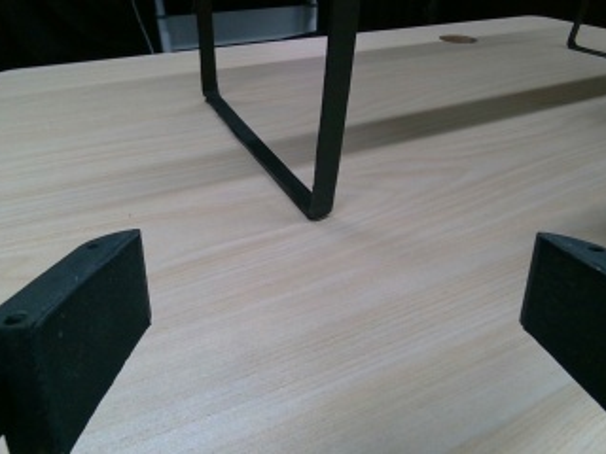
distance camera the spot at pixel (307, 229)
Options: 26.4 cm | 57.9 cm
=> 26.4 cm
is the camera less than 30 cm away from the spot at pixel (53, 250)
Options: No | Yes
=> Yes
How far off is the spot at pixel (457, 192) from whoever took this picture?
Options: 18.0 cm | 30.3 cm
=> 30.3 cm
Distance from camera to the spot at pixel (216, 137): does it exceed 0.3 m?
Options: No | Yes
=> Yes
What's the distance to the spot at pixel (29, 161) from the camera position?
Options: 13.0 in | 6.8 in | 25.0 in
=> 13.0 in
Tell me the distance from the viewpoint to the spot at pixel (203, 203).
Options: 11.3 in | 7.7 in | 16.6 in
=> 11.3 in
